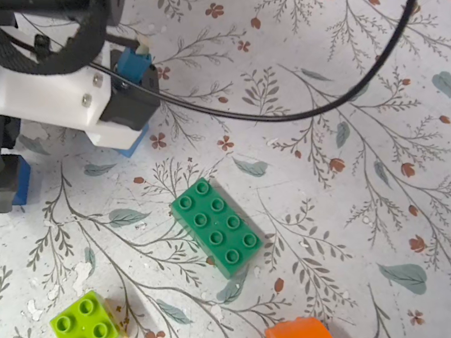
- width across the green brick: 3.5 centimeters
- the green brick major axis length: 6.5 centimeters
